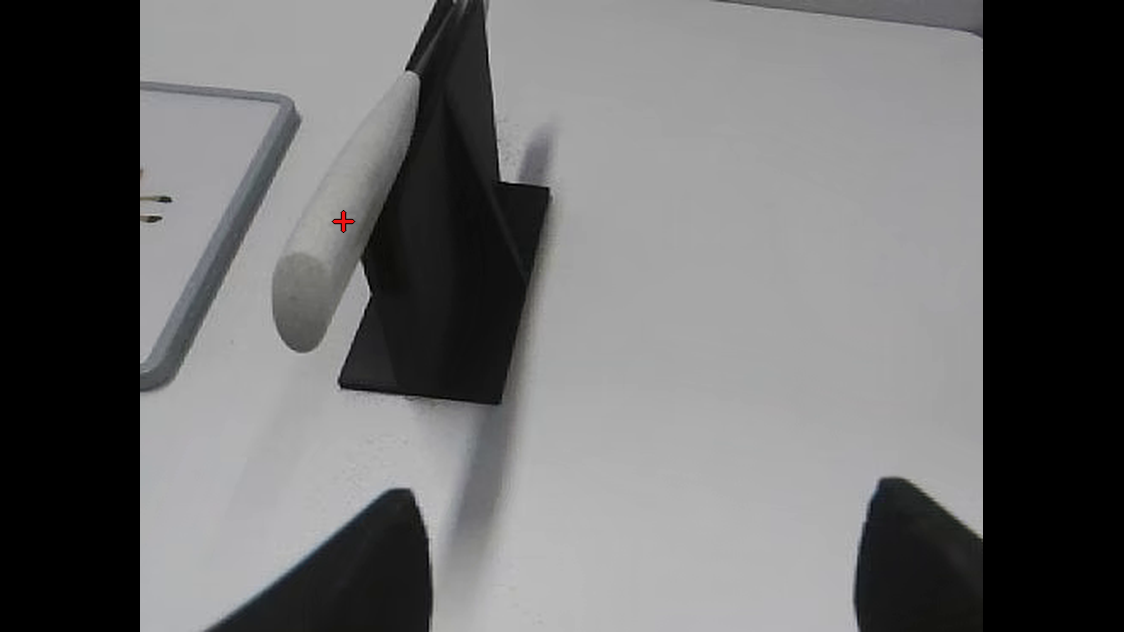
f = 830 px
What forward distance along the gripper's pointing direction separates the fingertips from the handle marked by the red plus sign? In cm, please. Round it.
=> 17 centimeters
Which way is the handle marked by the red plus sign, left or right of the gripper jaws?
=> left
